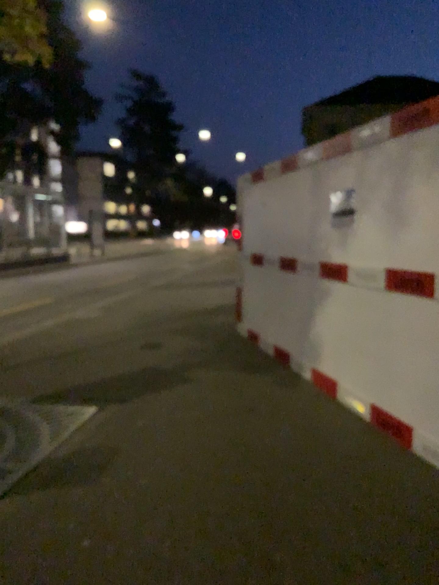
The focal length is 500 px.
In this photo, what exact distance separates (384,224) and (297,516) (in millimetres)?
1946

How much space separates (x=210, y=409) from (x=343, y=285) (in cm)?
143

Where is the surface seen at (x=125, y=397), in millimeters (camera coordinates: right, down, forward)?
(-778, 936, 4176)

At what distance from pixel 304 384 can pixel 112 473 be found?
220 centimetres

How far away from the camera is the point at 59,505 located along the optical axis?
2543mm

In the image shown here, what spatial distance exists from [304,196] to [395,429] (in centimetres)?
225

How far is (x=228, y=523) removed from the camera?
2352 mm

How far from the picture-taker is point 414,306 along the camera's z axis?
122 inches

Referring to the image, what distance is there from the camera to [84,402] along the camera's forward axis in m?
4.08

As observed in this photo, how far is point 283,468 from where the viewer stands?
2.88 metres

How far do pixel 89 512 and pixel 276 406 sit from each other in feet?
6.00

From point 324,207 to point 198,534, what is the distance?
2.82 meters

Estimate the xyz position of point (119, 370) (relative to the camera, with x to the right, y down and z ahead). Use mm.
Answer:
(-996, 841, 4977)

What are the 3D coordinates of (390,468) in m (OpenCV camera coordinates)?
(0.99, 1.04, 2.85)

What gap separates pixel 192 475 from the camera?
2.83 metres

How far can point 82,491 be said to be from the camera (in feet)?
8.77

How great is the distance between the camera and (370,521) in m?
2.35

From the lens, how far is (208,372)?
4902mm
